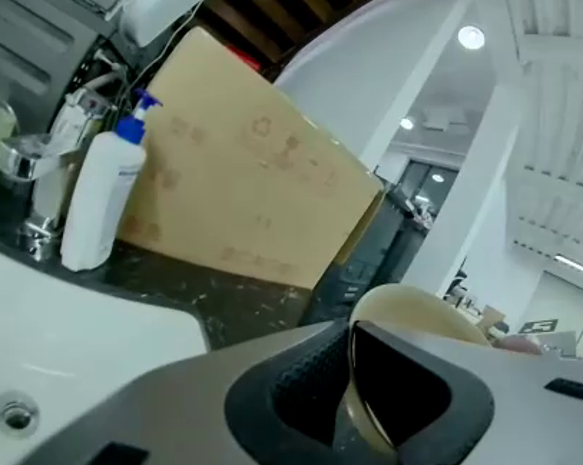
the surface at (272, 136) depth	35.1 cm
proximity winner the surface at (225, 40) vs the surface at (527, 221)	The surface at (225, 40)
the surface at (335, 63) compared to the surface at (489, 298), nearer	The surface at (335, 63)
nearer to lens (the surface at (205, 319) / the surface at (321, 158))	The surface at (205, 319)
